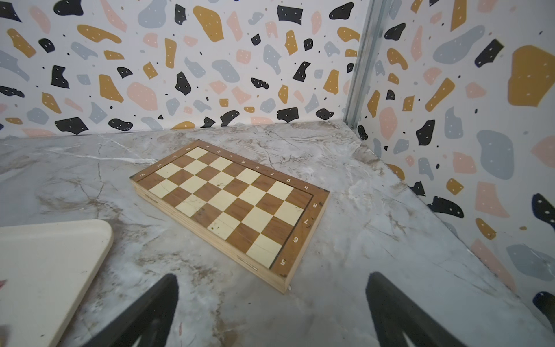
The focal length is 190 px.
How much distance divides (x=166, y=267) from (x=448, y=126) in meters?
0.416

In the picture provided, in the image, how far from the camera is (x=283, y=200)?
235 millimetres

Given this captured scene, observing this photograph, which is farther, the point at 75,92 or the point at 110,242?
the point at 75,92

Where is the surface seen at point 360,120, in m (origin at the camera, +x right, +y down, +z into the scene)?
(0.224, -0.125, 0.502)

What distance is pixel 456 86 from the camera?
27.8 centimetres

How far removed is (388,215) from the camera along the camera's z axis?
262 millimetres

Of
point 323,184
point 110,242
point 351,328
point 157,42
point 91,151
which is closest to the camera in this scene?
point 351,328

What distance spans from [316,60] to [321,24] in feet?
0.205

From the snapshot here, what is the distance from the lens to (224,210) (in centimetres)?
22.2

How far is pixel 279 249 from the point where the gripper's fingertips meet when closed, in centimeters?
9.4

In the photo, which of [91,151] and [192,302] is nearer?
[192,302]

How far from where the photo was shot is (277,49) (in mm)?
418

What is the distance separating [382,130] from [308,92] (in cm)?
18.9

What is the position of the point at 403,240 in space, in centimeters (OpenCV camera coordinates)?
(15.6, 7.6, 23.3)

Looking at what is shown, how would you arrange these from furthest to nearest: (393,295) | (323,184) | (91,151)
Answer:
(91,151) > (323,184) > (393,295)

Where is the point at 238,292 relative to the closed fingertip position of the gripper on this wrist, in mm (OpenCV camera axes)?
(-34, 56, 89)

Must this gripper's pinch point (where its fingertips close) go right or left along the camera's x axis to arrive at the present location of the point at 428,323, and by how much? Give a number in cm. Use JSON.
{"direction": "right", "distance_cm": 5.0}

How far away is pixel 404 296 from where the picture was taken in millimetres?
75

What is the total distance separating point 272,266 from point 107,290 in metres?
0.157

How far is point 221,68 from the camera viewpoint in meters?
0.425

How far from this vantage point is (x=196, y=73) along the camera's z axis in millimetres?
424

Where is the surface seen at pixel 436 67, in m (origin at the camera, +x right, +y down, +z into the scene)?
(0.256, -0.152, 0.303)

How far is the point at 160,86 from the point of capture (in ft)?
1.402

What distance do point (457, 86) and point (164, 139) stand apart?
505 mm

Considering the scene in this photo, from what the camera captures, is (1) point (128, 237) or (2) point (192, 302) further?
(1) point (128, 237)

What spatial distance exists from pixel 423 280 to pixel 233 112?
0.448 m

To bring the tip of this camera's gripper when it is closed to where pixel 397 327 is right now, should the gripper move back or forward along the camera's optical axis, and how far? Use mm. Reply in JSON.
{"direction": "back", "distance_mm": 18}
